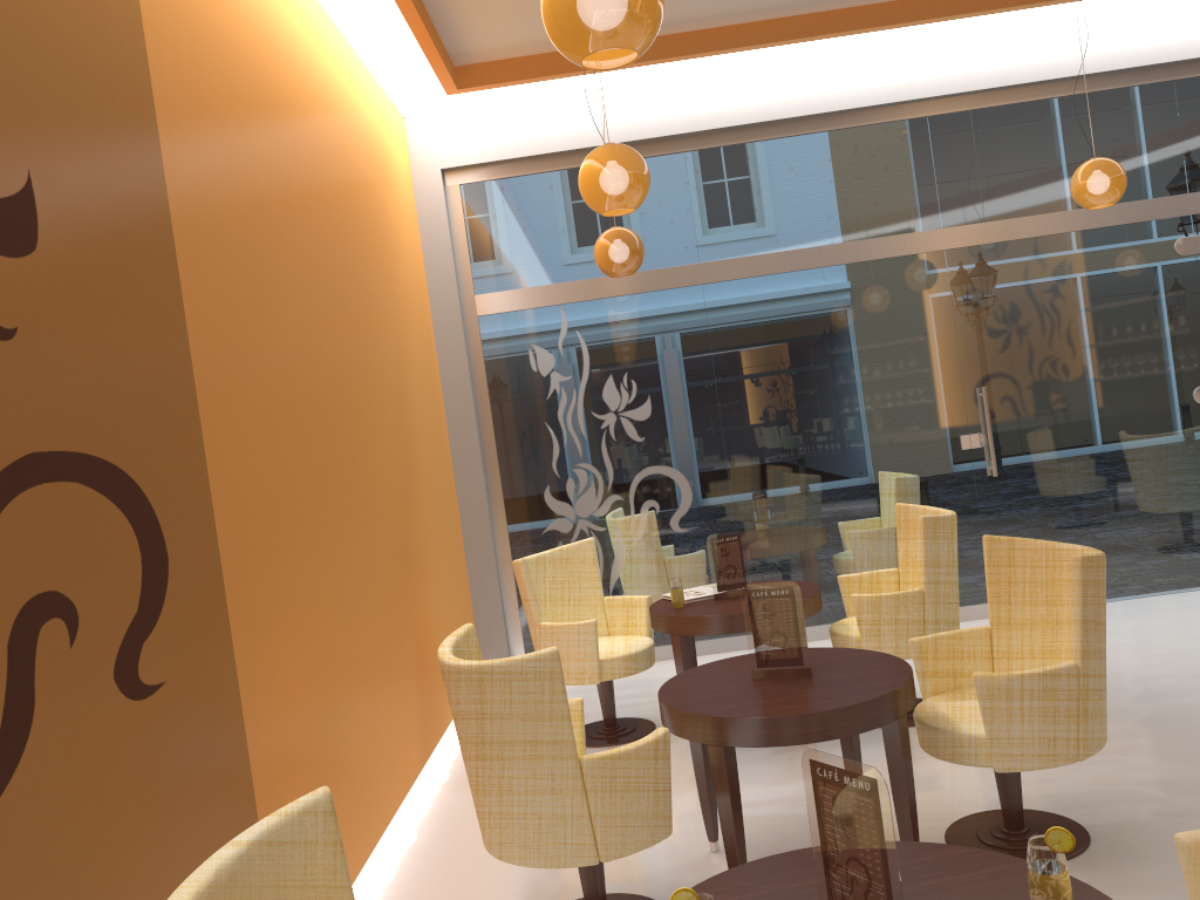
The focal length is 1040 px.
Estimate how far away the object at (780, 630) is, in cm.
360.5
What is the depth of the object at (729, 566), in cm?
530.7
